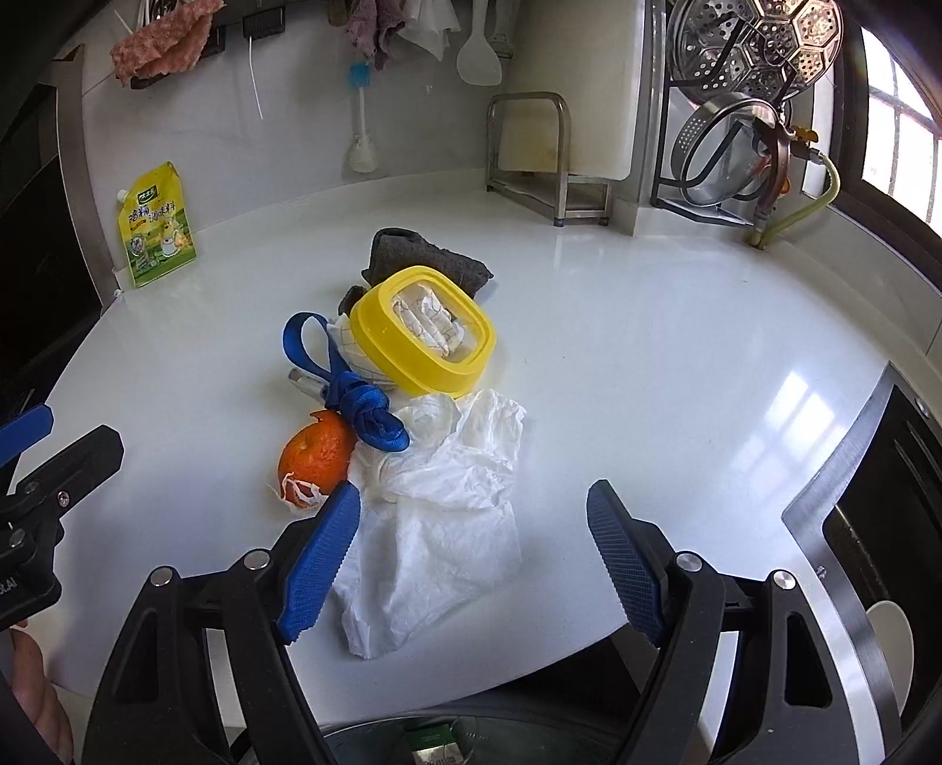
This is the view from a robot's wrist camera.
<question>how wide the yellow lid at (381, 333) is?
Options: 2.5 inches | 11.3 inches | 23.9 inches | 5.3 inches</question>
<answer>2.5 inches</answer>
<question>Where along the depth axis is the knotted blue strap at (361, 402), counting from the camera?
Options: 2.7 inches | 5.5 inches</question>
<answer>5.5 inches</answer>
<question>Which of the two, the yellow lid at (381, 333) or the white tissue at (436, 540), is further from the camera?
Options: the white tissue | the yellow lid</question>
<answer>the yellow lid</answer>
